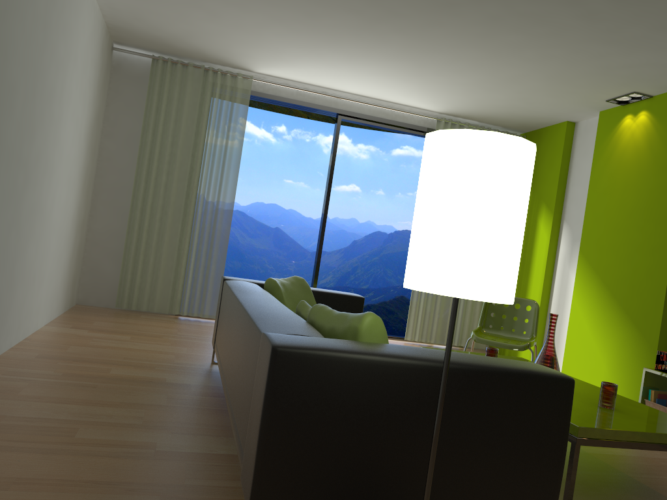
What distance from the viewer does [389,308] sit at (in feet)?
41.5

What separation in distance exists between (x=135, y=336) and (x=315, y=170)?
8474 millimetres

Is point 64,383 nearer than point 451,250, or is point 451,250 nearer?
point 451,250

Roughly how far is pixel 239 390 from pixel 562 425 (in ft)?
3.83

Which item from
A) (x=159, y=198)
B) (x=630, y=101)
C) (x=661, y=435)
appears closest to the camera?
(x=661, y=435)

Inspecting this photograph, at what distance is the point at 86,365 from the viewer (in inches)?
139

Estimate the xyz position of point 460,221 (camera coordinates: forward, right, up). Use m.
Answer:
(1.35, 0.30, 0.07)

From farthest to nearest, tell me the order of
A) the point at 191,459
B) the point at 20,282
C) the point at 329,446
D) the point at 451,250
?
the point at 20,282 > the point at 191,459 > the point at 329,446 > the point at 451,250

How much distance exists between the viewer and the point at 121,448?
2.33 m

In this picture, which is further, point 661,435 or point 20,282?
point 20,282

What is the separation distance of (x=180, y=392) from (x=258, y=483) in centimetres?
174

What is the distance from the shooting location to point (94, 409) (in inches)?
108

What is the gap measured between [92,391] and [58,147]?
1996mm

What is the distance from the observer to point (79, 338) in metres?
4.27

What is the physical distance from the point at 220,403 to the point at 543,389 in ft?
6.16

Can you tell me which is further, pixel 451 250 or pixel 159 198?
pixel 159 198

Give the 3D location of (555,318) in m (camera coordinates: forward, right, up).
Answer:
(3.22, 1.24, -0.38)

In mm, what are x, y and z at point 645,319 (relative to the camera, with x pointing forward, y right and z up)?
(4705, 2544, -565)

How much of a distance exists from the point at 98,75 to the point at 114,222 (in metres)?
1.47

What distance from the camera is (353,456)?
168cm

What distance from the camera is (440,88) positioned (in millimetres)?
5629

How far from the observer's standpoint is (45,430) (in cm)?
240

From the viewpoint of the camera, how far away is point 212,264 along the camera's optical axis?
5.99 meters
